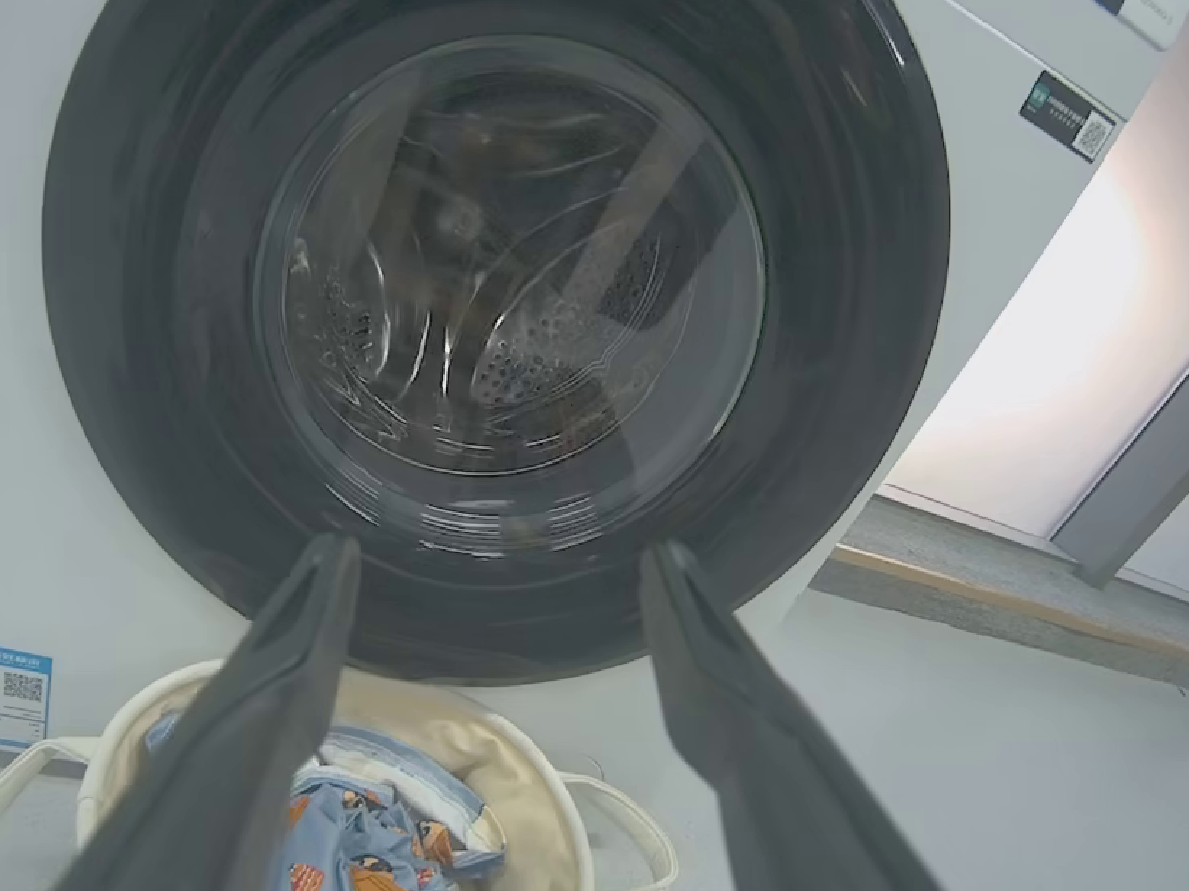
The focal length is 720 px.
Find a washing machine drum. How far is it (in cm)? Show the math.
Pixel: (498, 229)
Edge pixels: (51, 328), (933, 328)
Size in the image = 933 - 51 = 882 px
Physical size: about 48.1 cm
Depth = focal length * physical size / size in the image = 720 * 48.1 / 882 = 39.3 cm
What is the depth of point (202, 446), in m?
0.421
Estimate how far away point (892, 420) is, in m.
0.437
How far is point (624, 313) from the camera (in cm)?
46.1
